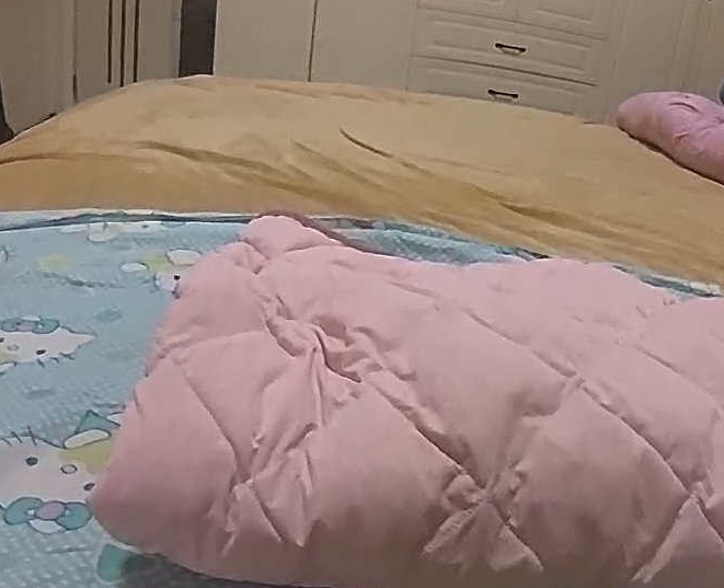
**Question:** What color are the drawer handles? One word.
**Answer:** Black

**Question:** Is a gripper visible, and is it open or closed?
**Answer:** No gripper is visible

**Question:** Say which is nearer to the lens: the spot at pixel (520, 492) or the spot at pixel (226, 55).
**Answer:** the spot at pixel (520, 492)

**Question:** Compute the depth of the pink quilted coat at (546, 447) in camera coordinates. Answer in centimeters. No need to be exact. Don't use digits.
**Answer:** twenty-seven centimetres

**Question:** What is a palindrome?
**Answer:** A palindrome is a word or phrase that reads the same forwards and backwards.

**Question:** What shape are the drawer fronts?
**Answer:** The drawer fronts are rectangular.

